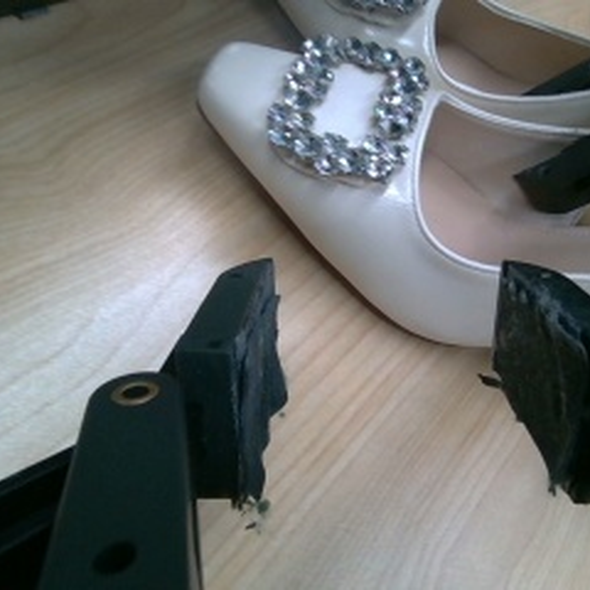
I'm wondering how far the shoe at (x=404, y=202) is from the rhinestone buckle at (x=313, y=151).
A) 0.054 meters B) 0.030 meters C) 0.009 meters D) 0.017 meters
B
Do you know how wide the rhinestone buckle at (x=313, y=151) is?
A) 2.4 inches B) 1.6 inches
B
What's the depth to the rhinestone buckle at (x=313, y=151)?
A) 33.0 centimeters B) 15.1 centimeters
B
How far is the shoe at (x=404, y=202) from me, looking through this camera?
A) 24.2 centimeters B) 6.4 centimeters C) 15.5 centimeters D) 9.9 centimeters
C
